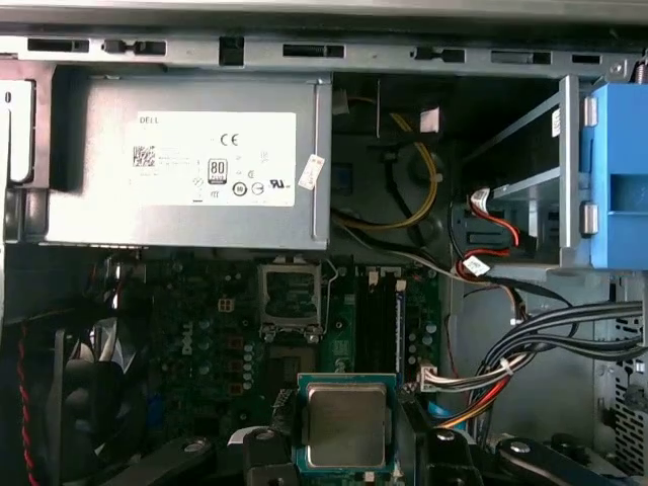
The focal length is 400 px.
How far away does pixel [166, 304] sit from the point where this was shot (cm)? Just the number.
32.2
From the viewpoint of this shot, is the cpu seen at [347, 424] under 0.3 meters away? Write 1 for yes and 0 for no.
1
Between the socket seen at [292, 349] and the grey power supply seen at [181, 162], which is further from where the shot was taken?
socket
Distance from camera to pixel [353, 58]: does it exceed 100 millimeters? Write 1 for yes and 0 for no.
1
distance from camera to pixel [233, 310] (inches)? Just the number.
12.7
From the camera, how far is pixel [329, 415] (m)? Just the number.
0.149
